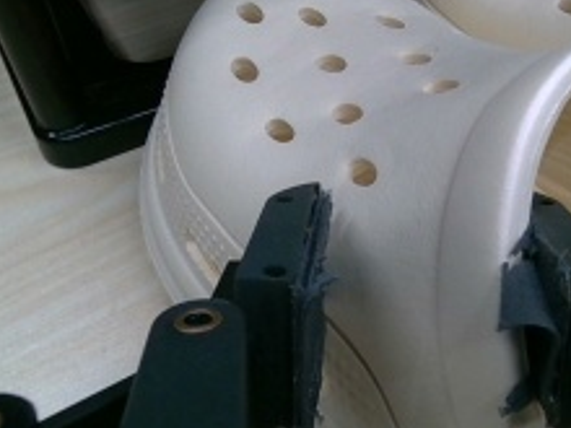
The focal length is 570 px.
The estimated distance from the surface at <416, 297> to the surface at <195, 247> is 67 mm.
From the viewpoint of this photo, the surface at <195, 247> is 133 mm away.
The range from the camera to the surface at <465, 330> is 73 mm.
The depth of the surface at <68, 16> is 243 mm.
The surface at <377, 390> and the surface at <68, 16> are 216 mm apart.
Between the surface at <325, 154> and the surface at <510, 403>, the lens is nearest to the surface at <510, 403>.
